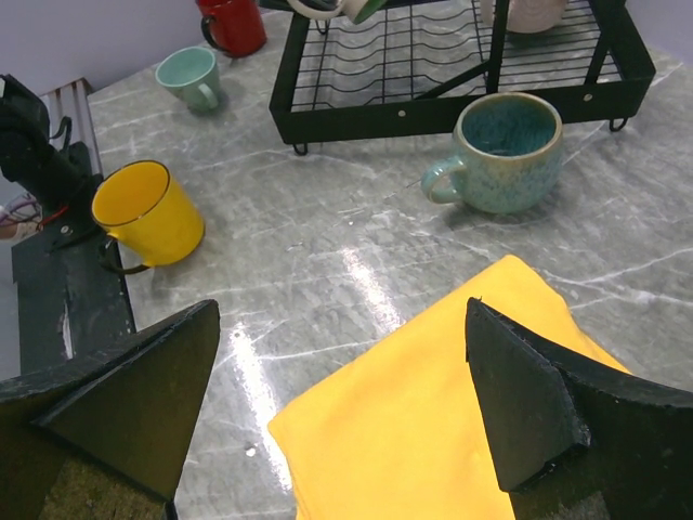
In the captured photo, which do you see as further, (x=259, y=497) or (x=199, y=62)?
(x=199, y=62)

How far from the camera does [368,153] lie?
521 mm

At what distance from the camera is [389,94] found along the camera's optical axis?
54.5 centimetres

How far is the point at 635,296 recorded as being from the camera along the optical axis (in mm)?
369

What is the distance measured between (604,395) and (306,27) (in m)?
0.683

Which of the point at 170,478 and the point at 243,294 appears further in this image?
the point at 243,294

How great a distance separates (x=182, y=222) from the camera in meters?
0.455

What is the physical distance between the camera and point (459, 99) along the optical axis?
1.454ft

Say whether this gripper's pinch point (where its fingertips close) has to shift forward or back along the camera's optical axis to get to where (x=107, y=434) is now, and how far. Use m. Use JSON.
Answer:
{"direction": "back", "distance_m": 0.066}

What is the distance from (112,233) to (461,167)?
34.6 cm

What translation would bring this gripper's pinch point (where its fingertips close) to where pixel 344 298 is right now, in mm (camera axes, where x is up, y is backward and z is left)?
(-22, -270, 4)

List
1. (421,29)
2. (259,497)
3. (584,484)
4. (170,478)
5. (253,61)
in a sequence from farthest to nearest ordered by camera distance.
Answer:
1. (253,61)
2. (421,29)
3. (259,497)
4. (170,478)
5. (584,484)

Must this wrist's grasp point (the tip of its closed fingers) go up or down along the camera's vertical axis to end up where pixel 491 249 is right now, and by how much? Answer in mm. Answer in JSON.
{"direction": "up", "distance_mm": 26}

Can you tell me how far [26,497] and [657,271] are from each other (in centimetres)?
44.9

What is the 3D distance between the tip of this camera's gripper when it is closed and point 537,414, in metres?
0.076

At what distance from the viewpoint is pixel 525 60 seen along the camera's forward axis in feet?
1.817

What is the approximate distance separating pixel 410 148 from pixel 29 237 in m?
0.499

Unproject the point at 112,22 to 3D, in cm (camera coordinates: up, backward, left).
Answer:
(39.4, -70.4, 40.6)

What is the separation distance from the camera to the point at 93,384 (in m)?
0.079

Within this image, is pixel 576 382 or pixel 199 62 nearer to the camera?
pixel 576 382

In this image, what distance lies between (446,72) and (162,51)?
21.08 inches

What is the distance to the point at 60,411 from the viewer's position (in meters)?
0.070

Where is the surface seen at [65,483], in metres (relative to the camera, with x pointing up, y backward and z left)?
(-0.039, -0.073, 0.050)

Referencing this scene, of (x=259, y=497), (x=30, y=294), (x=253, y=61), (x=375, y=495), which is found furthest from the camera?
(x=253, y=61)

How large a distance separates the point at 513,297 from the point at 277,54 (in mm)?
549

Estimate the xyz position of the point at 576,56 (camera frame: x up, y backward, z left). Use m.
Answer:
(0.258, -0.541, -0.285)

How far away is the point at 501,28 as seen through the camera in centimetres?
38.1
